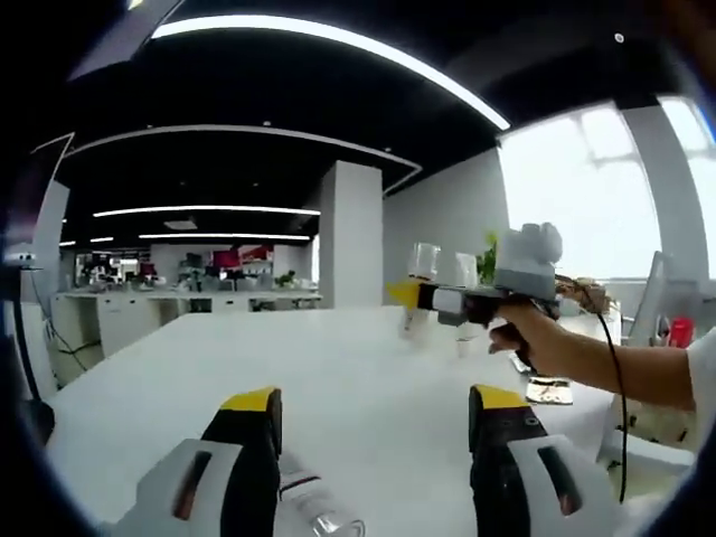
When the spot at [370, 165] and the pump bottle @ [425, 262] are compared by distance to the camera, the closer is the pump bottle @ [425, 262].
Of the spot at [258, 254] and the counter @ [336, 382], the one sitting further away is the spot at [258, 254].
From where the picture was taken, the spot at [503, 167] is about 2.094 meters away.
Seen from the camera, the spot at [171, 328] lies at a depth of 0.524 meters.
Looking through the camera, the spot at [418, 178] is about 3.443 meters away.
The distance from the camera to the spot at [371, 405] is 0.243 meters.
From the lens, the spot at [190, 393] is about 0.210 meters away.
